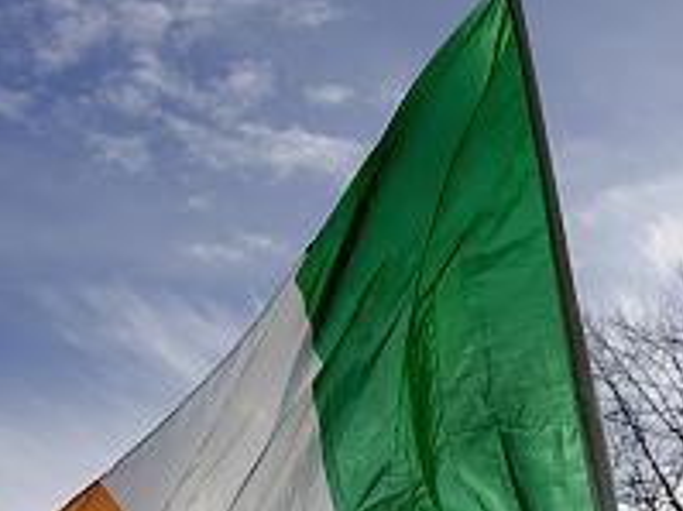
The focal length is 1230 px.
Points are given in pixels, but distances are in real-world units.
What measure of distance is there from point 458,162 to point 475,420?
1.02 meters

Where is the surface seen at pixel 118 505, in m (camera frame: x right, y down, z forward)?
(-0.81, 0.92, 4.65)

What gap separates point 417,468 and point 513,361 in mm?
512

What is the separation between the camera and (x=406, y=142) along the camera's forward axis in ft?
15.6

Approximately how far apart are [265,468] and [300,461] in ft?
0.42

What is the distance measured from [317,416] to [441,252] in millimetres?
773

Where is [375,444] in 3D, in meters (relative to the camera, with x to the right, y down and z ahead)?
(0.13, 0.68, 4.43)

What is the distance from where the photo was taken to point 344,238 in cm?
478

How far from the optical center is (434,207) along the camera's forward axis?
4711mm

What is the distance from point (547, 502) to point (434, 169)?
1361mm

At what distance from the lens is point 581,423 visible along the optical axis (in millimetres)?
3767

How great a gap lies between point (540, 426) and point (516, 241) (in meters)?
0.73

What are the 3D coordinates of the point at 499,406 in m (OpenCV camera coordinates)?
(0.57, 0.54, 4.36)

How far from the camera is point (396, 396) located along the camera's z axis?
4.47m

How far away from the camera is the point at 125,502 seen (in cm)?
466

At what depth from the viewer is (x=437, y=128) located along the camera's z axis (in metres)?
4.77

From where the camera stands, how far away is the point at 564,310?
13.3ft

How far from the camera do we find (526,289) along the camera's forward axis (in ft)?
14.7
